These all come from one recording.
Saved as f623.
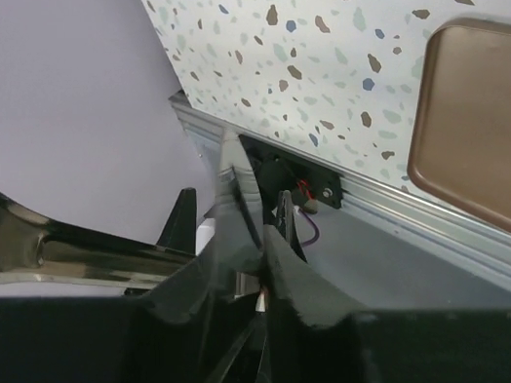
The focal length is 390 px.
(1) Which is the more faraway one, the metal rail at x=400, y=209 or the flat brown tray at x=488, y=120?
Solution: metal rail
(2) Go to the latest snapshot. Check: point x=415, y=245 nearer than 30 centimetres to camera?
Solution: nope
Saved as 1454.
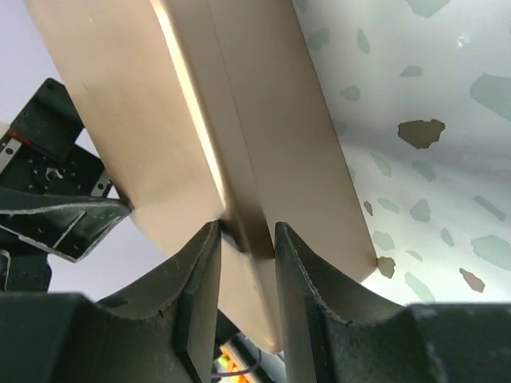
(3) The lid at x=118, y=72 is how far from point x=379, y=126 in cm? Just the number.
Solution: 10.3
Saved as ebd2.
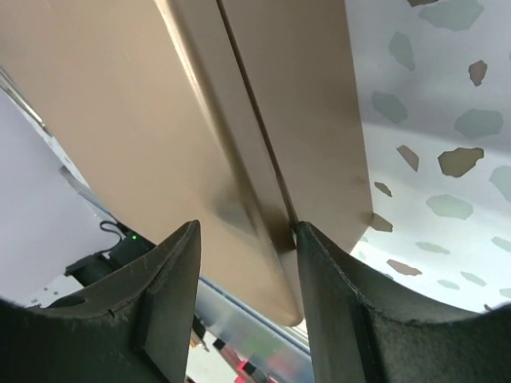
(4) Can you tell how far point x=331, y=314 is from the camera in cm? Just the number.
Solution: 8.7
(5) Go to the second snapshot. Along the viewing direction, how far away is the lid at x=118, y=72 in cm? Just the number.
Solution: 15.0
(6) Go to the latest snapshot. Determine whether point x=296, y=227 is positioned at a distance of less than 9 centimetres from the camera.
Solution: nope
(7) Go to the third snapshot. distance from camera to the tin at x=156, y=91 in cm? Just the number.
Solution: 10.9
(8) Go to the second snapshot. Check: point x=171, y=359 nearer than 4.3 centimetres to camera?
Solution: nope
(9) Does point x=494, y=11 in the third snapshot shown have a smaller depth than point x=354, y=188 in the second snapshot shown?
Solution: yep
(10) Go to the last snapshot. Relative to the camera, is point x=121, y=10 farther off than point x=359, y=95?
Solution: nope
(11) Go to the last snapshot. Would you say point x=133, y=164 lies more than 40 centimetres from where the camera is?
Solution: nope
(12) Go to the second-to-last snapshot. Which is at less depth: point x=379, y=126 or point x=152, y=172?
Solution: point x=379, y=126
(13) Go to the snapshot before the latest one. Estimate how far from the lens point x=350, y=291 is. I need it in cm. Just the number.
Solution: 8.1
